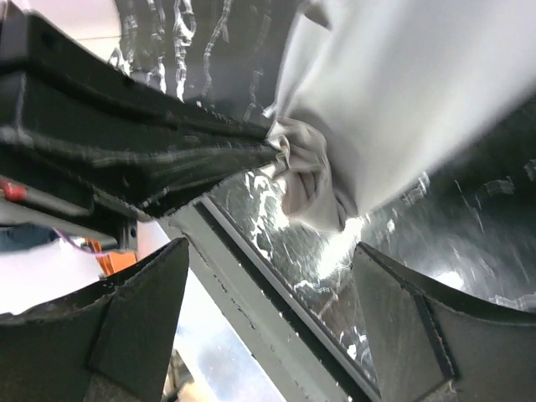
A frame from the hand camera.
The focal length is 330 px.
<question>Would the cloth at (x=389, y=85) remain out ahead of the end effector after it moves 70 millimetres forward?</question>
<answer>no</answer>
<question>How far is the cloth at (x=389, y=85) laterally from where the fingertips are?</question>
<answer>53 millimetres to the right</answer>
